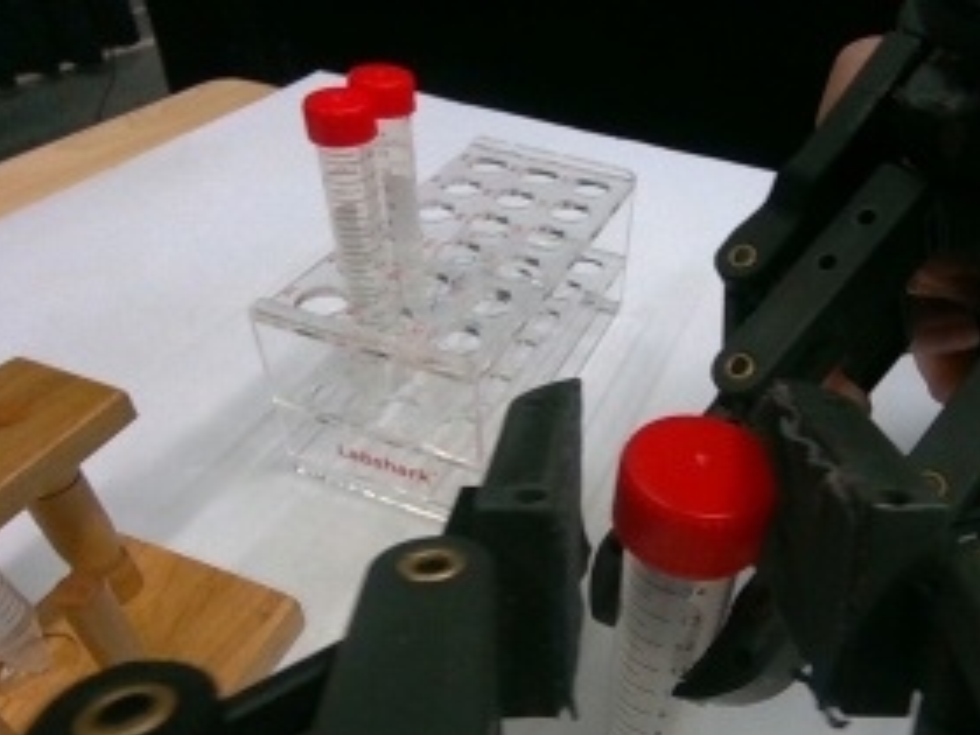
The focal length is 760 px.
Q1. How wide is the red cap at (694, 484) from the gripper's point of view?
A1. 1.8 cm

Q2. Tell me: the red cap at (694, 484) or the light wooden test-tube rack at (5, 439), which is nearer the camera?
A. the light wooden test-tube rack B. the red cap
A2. B. the red cap

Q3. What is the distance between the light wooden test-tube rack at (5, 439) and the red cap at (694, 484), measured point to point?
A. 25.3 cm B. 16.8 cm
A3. B. 16.8 cm

